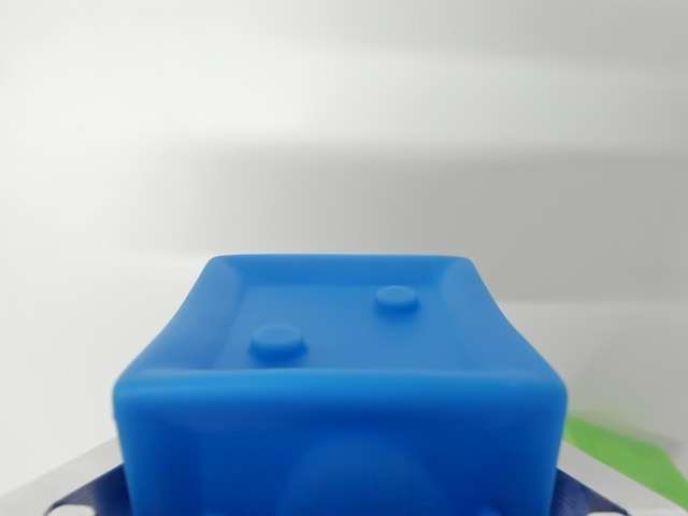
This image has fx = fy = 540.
Query: distance from camera to point (587, 215), in centimeters?
Result: It's about 20.6 cm away.
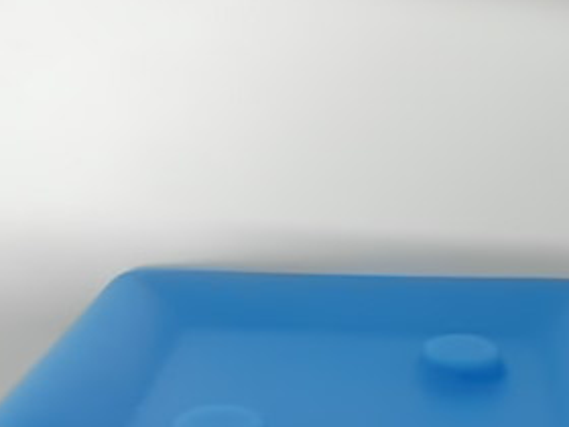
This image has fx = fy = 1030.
Query: distance from camera to point (33, 301), in centimeters?
Result: It's about 11.6 cm away.
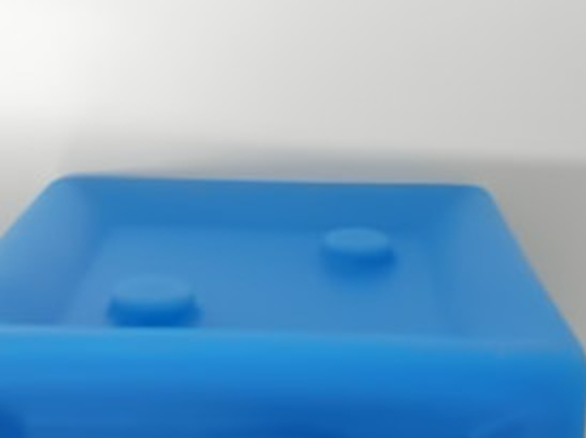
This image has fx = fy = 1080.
Query: distance from camera to point (537, 357), in centimeters?
Result: It's about 8.7 cm away.
